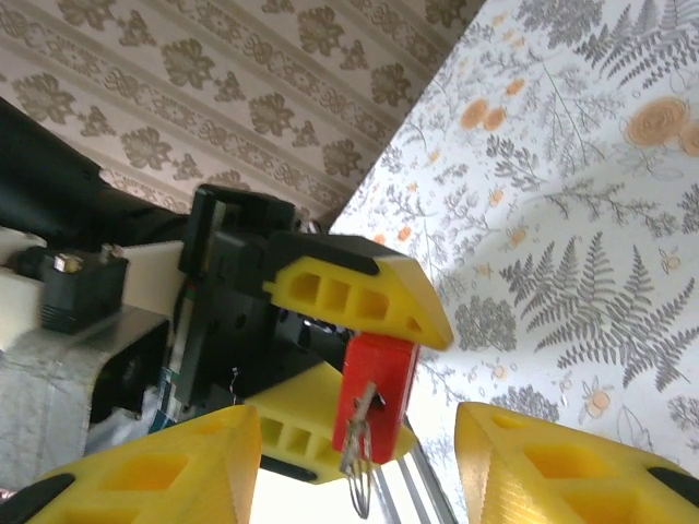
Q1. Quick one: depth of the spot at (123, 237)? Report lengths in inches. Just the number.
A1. 7.6

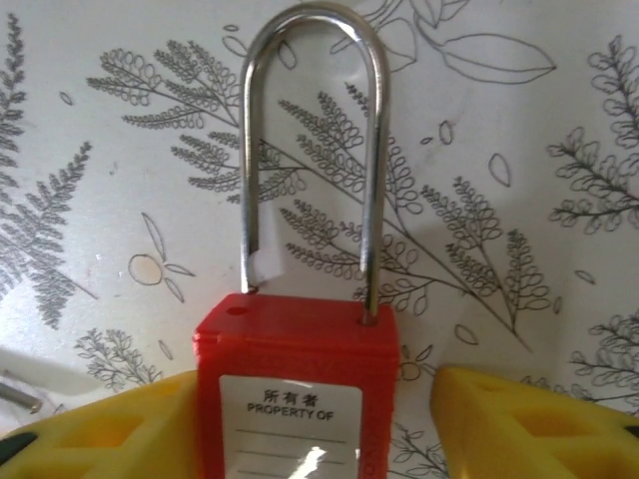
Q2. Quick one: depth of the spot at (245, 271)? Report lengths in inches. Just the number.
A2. 3.5

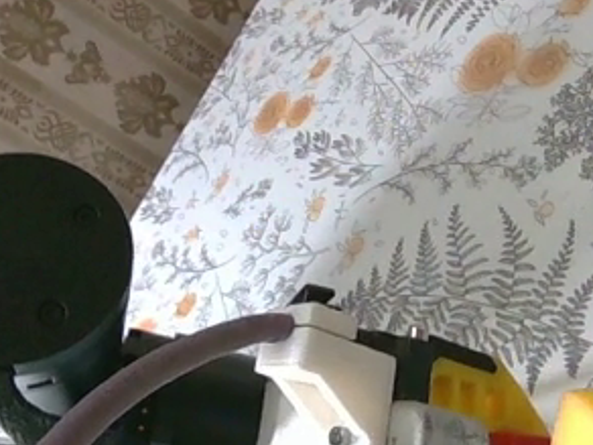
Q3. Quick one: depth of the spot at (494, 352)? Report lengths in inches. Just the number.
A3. 14.1

